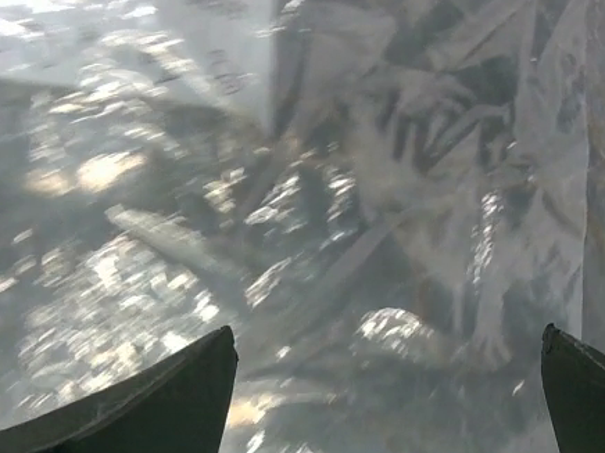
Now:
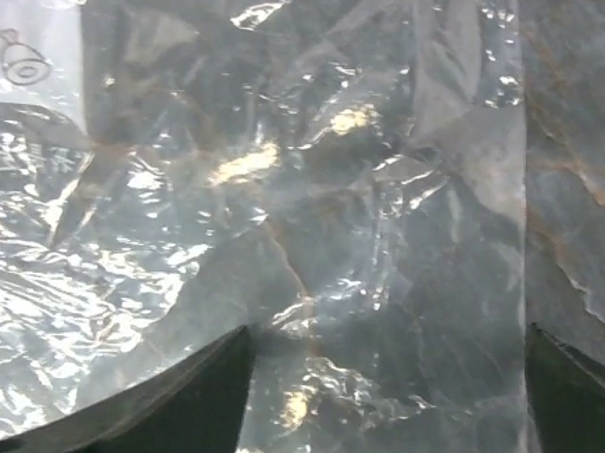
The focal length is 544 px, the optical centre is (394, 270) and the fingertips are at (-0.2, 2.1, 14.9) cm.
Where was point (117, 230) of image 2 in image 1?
[284, 219]
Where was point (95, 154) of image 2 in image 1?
[276, 154]
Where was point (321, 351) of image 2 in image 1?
[427, 319]
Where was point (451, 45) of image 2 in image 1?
[541, 86]
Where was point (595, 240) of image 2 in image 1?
out of view
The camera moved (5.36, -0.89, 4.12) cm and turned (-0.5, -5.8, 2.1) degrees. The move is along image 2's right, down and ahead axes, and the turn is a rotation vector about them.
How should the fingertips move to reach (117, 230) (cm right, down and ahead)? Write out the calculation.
Same point in image 1: (284, 219)
Lens distortion: small
Corrected for the turn = (284, 219) rotated by (0.5, 5.8, -2.1) degrees = (338, 218)
Parallax in x = 338 - 117 = 221 px
Pixels from centre = 338 - 394 = -56 px
Depth = (focal length * move right - pixels from centre * move ahead) / parallax = (544 * 5.36 - (-56) * 4.12) / 221 = (2915.84 - (-230.72)) / 221 = 3146.56 / 221 = 14.2 cm
Right of the camera = (x - centre x) * depth / focal length = (117 - 394) * 14.2 / 544 = -7.2 cm
Down from the camera = (y - centre y) * depth / focal length = (230 - 270) * 14.2 / 544 = -1.0 cm
From the fingertips = (right, down, depth) - fingertips = (-7.2, -1.0, 14.2) - (-0.2, 2.1, 14.9) = (-7.0, -3.1, -0.7) cm
Between the fingers? no
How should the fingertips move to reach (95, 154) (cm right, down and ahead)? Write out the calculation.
Same point in image 1: (276, 154)
Lens distortion: small
Corrected for the turn = (276, 154) rotated by (0.5, 5.8, -2.1) degrees = (328, 154)
Parallax in x = 328 - 95 = 233 px
Pixels from centre = 328 - 394 = -66 px
Depth = (focal length * move right - pixels from centre * move ahead) / parallax = (544 * 5.36 - (-66) * 4.12) / 233 = (2915.84 - (-271.92)) / 233 = 3187.76 / 233 = 13.7 cm
Right of the camera = (x - centre x) * depth / focal length = (95 - 394) * 13.7 / 544 = -7.5 cm
Down from the camera = (y - centre y) * depth / focal length = (154 - 270) * 13.7 / 544 = -2.9 cm
From the fingertips = (right, down, depth) - fingertips = (-7.5, -2.9, 13.7) - (-0.2, 2.1, 14.9) = (-7.3, -5.0, -1.2) cm
Between the fingers? no
